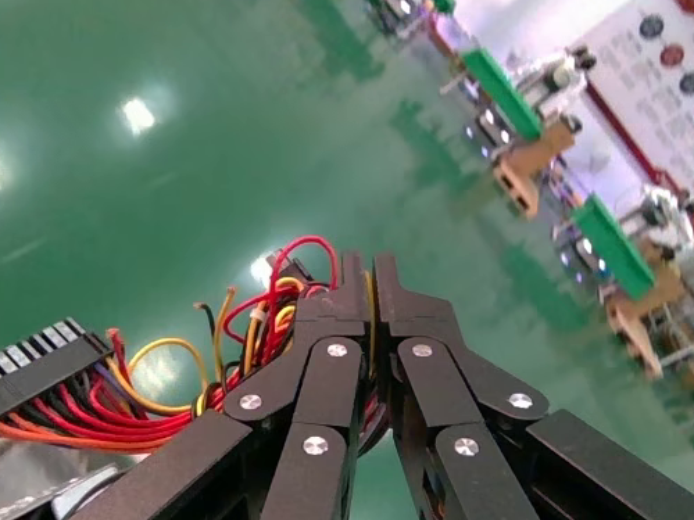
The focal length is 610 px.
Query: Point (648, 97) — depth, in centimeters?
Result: 570.1 centimeters from the camera.
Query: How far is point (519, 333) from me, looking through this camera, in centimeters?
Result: Roughly 392.9 centimeters.
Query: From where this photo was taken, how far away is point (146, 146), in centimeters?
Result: About 225.9 centimeters from the camera.
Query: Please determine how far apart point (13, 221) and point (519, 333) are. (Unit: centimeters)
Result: It's about 310.2 centimeters.
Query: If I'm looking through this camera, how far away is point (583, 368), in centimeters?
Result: 444.7 centimeters.
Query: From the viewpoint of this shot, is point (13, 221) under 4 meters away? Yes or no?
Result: Yes
